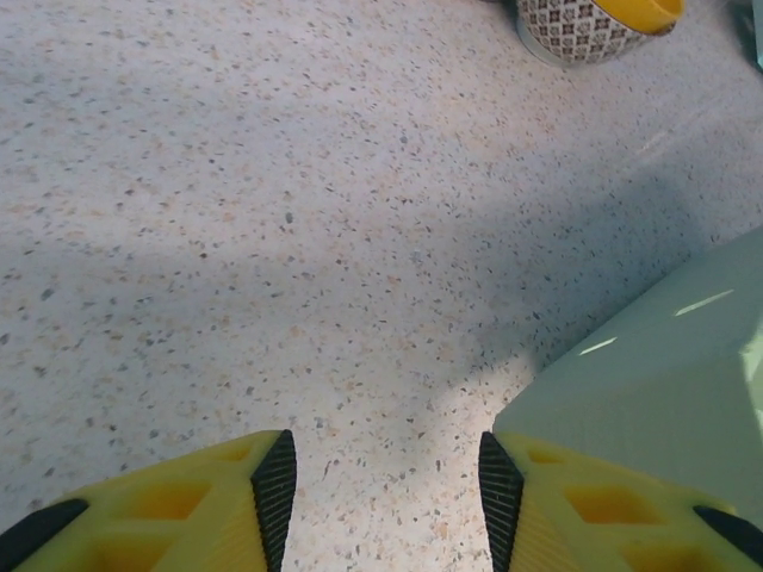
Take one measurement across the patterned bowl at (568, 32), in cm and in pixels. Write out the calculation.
Actual size ≈ 9.1 cm
Opposite edges: (519, 33), (665, 33)
Size in pixels = 665 - 519 = 146 px
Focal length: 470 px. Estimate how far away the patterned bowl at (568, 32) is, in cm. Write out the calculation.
Depth = focal length · actual size / size in pixels = 470 · 9.1 / 146 = 29.3 cm
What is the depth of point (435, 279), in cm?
22.8
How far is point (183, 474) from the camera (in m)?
0.071
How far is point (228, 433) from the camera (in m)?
0.167
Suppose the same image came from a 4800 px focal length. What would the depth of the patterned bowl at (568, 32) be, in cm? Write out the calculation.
Depth = focal length · actual size / size in pixels = 4800 · 9.1 / 146 = 299.2 cm
